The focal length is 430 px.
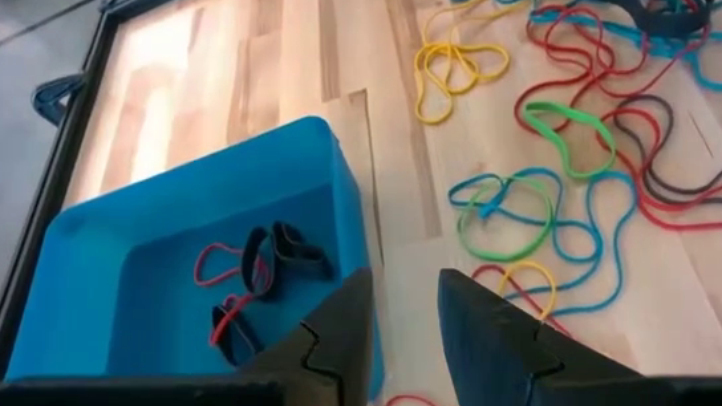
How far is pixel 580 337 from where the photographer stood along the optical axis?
0.232 meters

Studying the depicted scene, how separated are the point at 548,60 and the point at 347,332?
12.46 inches

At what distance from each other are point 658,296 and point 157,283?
0.362 m

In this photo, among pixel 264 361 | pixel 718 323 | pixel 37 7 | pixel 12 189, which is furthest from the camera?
pixel 37 7

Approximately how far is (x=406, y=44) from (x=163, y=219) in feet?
0.857

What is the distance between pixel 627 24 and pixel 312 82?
0.852ft

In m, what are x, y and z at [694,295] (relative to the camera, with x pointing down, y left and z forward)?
(0.049, -0.176, 0.221)

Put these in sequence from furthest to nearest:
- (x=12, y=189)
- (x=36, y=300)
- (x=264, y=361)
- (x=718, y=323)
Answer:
(x=12, y=189) → (x=36, y=300) → (x=718, y=323) → (x=264, y=361)

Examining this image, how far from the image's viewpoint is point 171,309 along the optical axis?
34.7cm

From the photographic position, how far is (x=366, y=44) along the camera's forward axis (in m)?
0.406

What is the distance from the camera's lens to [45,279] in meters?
0.329

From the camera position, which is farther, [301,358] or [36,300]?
[36,300]

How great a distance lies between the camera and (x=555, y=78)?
1.022 feet

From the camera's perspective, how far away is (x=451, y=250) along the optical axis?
283 millimetres

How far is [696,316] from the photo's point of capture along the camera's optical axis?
21.6 cm

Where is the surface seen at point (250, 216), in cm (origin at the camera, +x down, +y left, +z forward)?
(1.2, 9.2, 35.8)

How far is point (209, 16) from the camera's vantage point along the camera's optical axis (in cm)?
53.8

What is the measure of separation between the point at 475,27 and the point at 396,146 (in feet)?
0.421

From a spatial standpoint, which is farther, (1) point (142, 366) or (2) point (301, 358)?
(1) point (142, 366)

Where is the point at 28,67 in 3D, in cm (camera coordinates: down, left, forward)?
(-89.3, 218.2, 284.1)

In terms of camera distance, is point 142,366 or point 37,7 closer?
point 142,366

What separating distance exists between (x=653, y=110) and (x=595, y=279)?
4.77 inches

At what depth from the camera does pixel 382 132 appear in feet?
1.147
